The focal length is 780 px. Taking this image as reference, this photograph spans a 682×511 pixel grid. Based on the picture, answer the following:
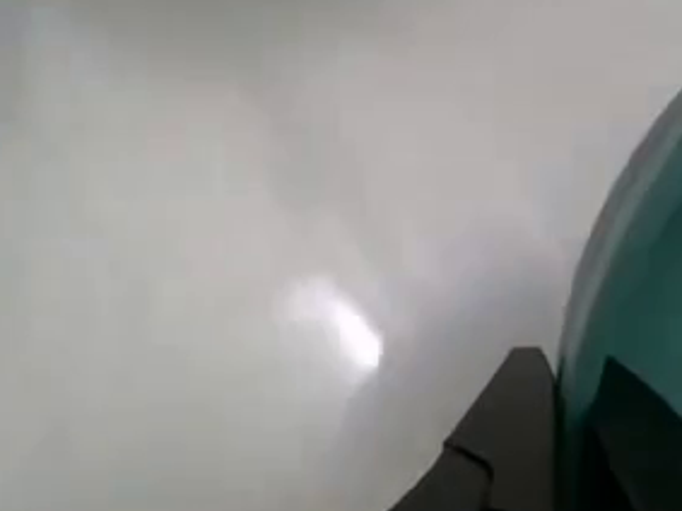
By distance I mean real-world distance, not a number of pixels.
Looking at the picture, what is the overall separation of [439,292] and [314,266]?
0.138 feet

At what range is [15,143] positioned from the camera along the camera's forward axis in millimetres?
255

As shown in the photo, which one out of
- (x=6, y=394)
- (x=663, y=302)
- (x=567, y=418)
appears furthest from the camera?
(x=6, y=394)

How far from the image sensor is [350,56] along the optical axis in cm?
27.1

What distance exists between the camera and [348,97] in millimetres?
269

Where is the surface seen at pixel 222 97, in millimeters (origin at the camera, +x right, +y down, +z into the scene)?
(-38, -53, 266)

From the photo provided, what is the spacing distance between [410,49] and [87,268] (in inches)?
5.06

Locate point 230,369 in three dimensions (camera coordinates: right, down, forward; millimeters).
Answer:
(-32, 35, 243)

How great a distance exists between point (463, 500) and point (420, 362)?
0.19m

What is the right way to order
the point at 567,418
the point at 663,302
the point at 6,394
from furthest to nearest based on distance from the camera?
the point at 6,394, the point at 663,302, the point at 567,418

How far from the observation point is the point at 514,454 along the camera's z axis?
0.232 ft

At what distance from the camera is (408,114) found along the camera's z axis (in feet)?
0.90

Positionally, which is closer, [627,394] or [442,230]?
[627,394]

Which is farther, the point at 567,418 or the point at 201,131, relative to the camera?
the point at 201,131

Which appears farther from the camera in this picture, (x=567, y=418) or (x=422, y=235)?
(x=422, y=235)

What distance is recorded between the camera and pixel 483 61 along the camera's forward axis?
27.7 centimetres

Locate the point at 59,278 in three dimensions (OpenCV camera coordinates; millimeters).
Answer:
(-82, 7, 245)

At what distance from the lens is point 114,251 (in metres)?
0.25

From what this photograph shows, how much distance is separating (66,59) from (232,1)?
0.184 ft

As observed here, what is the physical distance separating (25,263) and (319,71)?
11.0 centimetres

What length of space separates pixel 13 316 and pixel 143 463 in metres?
0.06

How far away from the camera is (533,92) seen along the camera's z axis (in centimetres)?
28.0

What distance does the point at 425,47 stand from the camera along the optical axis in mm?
274
